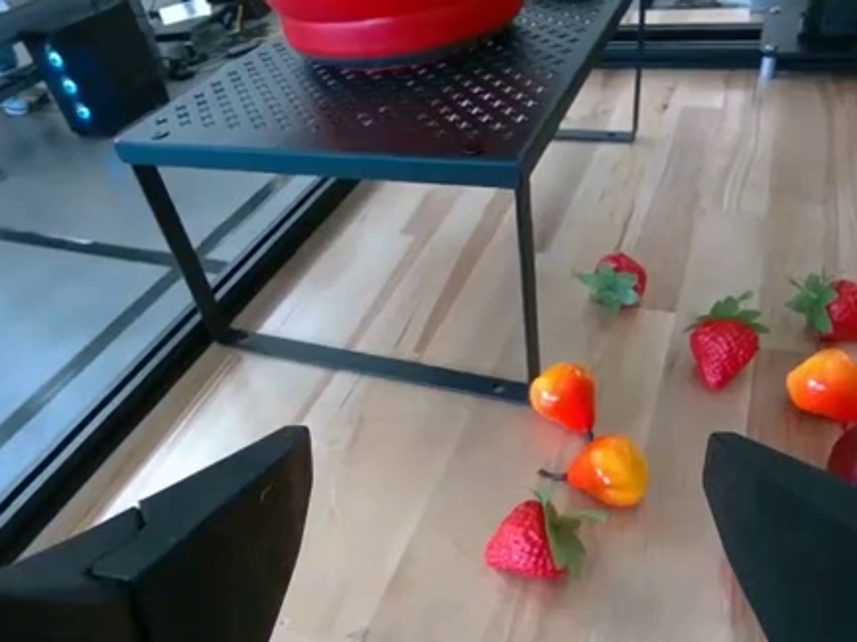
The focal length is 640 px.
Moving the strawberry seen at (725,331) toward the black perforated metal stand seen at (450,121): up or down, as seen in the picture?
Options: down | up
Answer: up
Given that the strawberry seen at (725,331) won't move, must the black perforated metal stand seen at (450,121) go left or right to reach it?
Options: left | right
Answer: right
